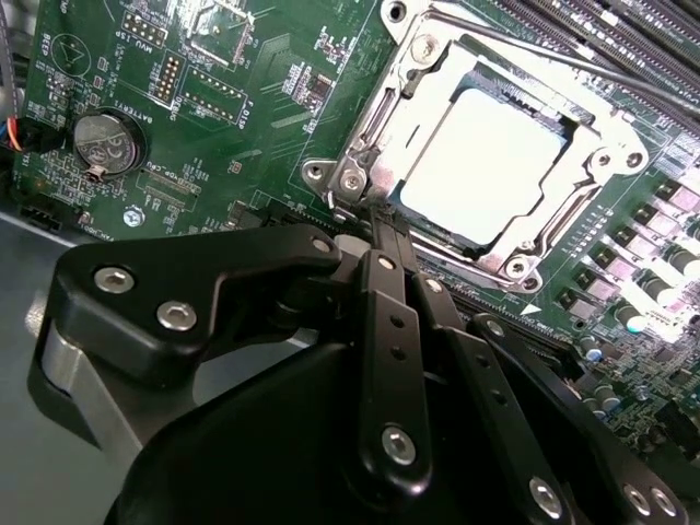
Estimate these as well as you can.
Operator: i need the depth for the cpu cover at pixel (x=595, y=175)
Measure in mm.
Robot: 143
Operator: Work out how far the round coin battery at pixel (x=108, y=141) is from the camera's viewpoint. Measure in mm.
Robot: 142
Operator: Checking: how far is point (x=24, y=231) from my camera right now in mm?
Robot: 154
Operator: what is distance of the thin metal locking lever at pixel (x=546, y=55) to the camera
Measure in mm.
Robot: 131
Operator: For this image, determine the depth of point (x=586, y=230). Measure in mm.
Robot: 159
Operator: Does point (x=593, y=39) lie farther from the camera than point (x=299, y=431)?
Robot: Yes.
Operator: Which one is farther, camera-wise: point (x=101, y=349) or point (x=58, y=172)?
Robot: point (x=58, y=172)
